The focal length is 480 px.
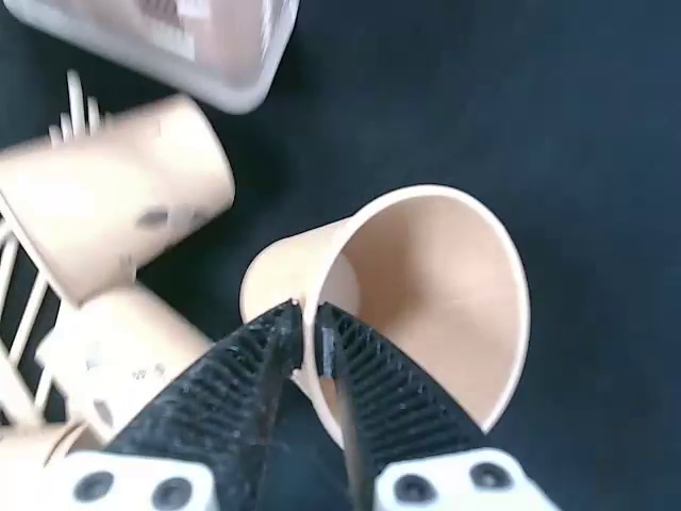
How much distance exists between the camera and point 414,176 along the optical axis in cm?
28.4

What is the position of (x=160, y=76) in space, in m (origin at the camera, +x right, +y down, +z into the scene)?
(-0.094, -0.094, 0.263)

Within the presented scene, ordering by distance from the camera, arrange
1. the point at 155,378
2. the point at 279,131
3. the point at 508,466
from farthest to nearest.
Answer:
the point at 279,131 → the point at 155,378 → the point at 508,466

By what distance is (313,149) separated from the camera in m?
0.276

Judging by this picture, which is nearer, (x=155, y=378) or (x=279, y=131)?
(x=155, y=378)

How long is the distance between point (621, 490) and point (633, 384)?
0.069 m

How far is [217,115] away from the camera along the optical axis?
0.269 m

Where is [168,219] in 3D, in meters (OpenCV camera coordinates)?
(-0.076, -0.013, 0.224)

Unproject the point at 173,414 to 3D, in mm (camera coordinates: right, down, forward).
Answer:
(-30, 31, 92)

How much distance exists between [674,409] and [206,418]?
33.7cm

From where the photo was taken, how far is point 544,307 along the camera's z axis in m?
0.298

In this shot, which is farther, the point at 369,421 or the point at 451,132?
the point at 451,132

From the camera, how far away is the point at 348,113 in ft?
0.911

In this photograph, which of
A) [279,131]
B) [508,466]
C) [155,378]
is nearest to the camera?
[508,466]

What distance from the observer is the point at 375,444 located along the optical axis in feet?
0.292

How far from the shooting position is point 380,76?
0.917 feet

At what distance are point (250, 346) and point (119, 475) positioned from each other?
4.3 centimetres

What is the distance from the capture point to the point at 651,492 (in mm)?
311

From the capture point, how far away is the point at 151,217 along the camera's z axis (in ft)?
0.712

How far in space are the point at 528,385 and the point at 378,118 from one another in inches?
7.31

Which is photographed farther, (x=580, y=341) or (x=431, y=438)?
(x=580, y=341)

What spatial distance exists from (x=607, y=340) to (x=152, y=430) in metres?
0.299

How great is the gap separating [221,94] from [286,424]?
0.620ft
